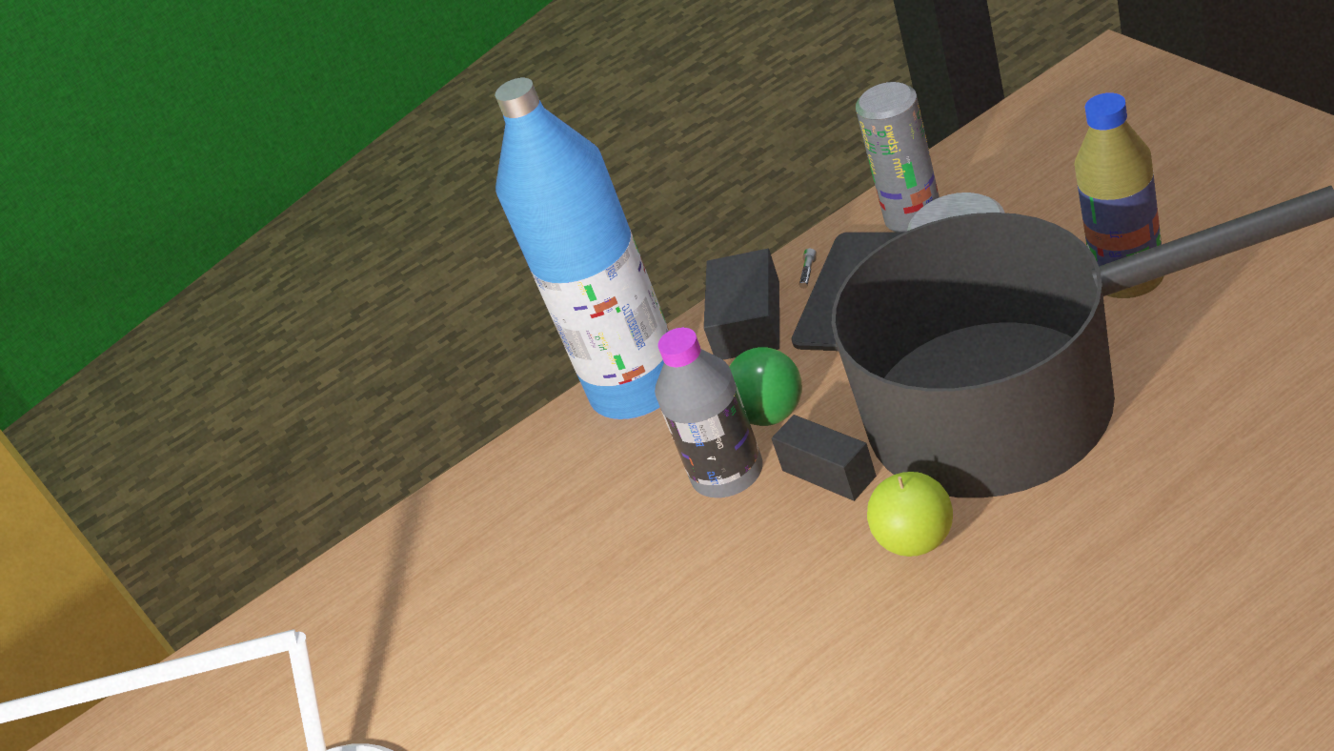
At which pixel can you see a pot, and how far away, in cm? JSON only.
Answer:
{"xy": [999, 327], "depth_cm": 132.1}

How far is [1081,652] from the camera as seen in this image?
42.21 inches

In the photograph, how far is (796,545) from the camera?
3.989 feet

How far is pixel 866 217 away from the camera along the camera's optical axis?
148.8cm

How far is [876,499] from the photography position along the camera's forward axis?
45.51 inches

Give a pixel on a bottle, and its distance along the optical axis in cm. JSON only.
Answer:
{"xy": [580, 253], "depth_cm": 126.2}

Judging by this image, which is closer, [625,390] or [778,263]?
[625,390]

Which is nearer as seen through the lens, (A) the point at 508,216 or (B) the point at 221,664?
(B) the point at 221,664

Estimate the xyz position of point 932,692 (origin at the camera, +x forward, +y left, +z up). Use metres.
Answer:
(1.083, -0.179, -0.214)

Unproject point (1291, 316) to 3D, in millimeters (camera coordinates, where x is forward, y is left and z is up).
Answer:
(1240, -483, 45)

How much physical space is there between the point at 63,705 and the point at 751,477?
53.7 centimetres

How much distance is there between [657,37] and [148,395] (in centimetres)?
141.9

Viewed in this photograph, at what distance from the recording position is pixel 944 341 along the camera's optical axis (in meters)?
1.33

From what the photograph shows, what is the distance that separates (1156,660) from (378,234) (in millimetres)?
2663

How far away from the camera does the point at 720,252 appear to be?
121.46 inches

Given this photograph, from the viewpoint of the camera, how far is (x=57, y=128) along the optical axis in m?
3.25

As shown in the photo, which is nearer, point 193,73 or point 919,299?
point 919,299

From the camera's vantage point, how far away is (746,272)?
1.41 m

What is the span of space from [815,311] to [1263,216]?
40.0 cm
